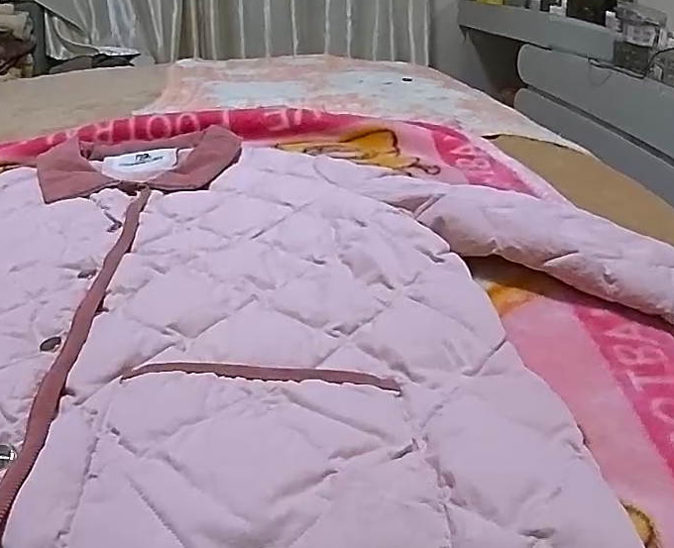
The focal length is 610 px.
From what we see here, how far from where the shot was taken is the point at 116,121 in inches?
32.69

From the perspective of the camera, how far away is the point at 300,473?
0.772ft

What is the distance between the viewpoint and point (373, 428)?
271 mm

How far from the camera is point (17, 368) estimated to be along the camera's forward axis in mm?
294

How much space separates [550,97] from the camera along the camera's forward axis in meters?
2.220

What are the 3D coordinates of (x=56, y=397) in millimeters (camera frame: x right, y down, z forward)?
(-139, 59, 276)

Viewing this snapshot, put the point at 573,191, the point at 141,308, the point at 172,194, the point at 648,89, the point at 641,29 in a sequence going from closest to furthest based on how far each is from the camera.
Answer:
the point at 141,308 → the point at 172,194 → the point at 573,191 → the point at 648,89 → the point at 641,29

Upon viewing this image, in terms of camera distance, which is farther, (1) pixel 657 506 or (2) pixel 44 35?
(2) pixel 44 35

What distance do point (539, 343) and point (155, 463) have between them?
28.0cm

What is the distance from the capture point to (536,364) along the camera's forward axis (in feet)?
1.264

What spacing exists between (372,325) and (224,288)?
0.336 ft

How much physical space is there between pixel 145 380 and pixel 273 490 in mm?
103

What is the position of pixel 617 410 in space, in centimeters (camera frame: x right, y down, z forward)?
(18.1, 7.3, 35.0)

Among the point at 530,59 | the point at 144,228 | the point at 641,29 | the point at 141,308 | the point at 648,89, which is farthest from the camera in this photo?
the point at 530,59

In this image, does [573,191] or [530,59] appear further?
[530,59]

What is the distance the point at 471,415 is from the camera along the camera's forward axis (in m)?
0.291

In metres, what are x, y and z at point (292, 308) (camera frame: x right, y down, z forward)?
(-0.027, 0.022, 0.378)

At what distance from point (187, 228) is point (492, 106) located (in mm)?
977

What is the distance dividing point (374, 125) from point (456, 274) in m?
0.460

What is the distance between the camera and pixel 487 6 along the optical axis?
2.666m

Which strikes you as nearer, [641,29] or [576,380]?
[576,380]

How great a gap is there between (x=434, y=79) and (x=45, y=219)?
50.20 inches

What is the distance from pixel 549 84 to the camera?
2.192m
